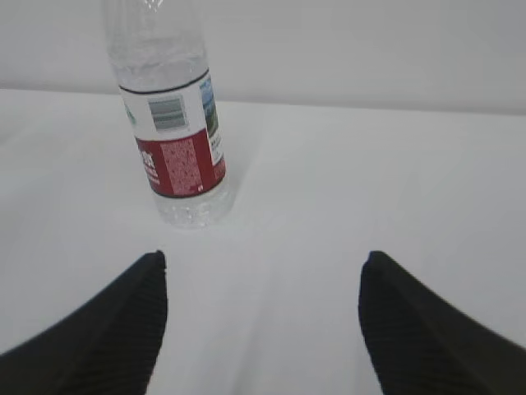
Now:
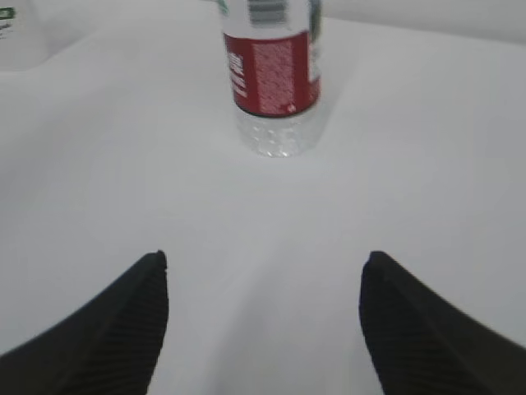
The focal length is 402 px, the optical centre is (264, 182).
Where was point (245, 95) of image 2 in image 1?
[158, 183]
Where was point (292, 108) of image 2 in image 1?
[201, 187]
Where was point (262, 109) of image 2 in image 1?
[175, 192]
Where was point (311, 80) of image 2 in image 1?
[214, 163]
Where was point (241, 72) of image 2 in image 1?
[153, 165]
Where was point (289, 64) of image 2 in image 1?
[193, 155]
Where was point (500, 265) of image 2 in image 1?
hidden
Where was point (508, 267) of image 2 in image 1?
hidden
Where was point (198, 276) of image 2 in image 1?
hidden
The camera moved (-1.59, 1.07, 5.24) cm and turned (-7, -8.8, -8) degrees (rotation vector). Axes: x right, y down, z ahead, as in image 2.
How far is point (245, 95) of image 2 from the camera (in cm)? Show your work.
In image 1: (158, 183)
Lens distortion: small
Without the rotation = (158, 183) rotated by (7, 8.8, 8) degrees = (225, 124)
Shift in y = 124 - 95 = 29 px
Pixels from centre = 124 - 182 = -58 px
Depth = (focal length * move down - pixels from centre * move ahead) / shift = (402 * 1.07 - (-58) * 5.24) / 29 = (430.14 - (-303.92)) / 29 = 734.06 / 29 = 25.3 cm
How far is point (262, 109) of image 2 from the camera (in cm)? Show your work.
In image 1: (175, 192)
Lens distortion: small
Without the rotation = (175, 192) rotated by (7, 8.8, 8) degrees = (241, 135)
Shift in y = 135 - 109 = 26 px
Pixels from centre = 135 - 182 = -47 px
Depth = (focal length * move down - pixels from centre * move ahead) / shift = (402 * 1.07 - (-47) * 5.24) / 26 = (430.14 - (-246.28)) / 26 = 676.42 / 26 = 26.0 cm
